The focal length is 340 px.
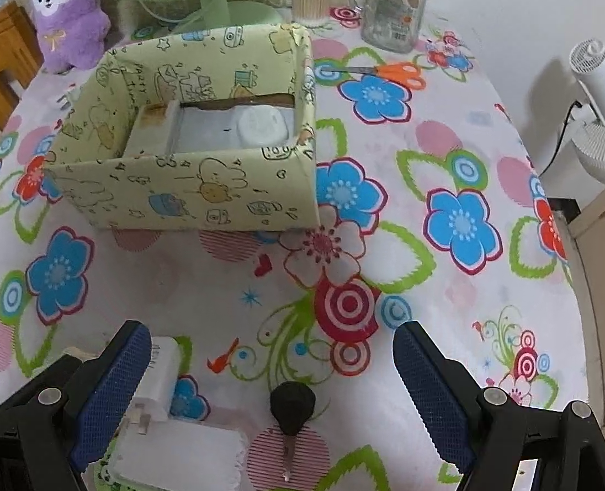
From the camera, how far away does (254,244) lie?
10.70 inches

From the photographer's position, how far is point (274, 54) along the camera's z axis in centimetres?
27.0

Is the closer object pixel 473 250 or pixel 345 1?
pixel 473 250

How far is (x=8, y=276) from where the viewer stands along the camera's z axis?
0.827 ft

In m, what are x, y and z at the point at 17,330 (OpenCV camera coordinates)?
(-0.267, 0.085, 0.231)

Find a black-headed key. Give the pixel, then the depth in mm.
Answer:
[291,414], 214 mm

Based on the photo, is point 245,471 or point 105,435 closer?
point 105,435

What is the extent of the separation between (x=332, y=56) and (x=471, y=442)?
426 millimetres

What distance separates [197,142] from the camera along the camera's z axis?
12.15 inches

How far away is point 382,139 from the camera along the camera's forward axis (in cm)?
32.1

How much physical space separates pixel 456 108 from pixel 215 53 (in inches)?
10.76

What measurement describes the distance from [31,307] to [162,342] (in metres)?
0.159

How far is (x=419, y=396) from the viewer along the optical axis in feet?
0.312

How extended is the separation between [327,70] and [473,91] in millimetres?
191

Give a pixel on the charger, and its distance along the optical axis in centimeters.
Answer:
(163,375), 19.1 centimeters

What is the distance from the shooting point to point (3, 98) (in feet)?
1.478

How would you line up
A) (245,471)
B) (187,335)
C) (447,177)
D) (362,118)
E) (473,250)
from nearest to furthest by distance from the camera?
(245,471) < (187,335) < (473,250) < (447,177) < (362,118)

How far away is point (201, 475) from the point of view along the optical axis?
0.166 metres

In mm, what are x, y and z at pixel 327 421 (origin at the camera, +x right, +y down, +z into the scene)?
(19, 124, 217)
